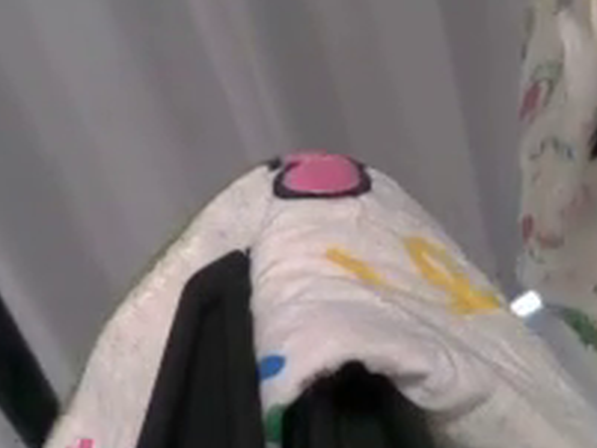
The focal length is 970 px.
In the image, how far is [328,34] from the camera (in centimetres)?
128.2

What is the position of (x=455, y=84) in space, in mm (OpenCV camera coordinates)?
(206, -184, 1362)

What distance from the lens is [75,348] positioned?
4.755ft

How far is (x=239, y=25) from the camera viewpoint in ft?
4.106

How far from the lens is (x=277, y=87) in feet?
4.294

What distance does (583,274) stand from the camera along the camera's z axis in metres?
0.485

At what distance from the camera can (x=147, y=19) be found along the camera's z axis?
1222 millimetres

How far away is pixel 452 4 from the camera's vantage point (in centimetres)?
129.4

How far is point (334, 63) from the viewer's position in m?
1.309

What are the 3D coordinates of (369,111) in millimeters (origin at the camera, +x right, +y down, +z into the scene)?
(91, -150, 1360)

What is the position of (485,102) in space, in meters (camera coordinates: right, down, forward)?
(0.249, -0.162, 1.384)

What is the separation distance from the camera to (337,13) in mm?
1270
